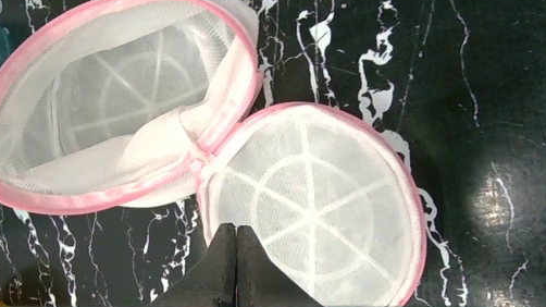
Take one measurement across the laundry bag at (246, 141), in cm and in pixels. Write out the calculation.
Real size ≈ 24.3 cm
Edges: (5, 65), (417, 195)
Apparent size = √((417 − 5)² + (195 − 65)²) = 432 px
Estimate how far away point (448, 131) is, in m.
0.261
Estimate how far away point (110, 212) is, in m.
0.401
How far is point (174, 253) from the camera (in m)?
0.369
